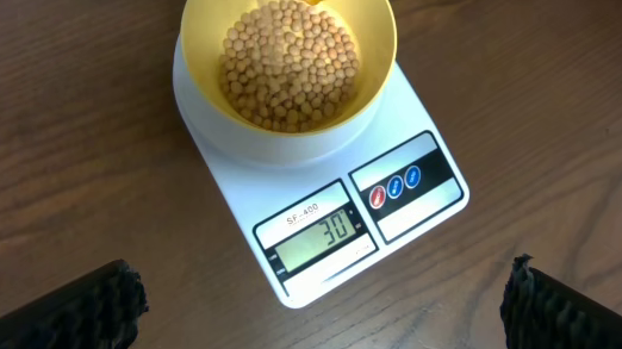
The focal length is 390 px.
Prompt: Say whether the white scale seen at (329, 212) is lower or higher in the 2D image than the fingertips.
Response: Higher.

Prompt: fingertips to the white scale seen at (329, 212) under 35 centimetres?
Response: Yes.

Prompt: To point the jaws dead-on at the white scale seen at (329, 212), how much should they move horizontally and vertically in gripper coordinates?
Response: Right: 0.3 centimetres, down: 7.7 centimetres.

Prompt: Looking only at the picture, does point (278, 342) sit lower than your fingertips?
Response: Yes.

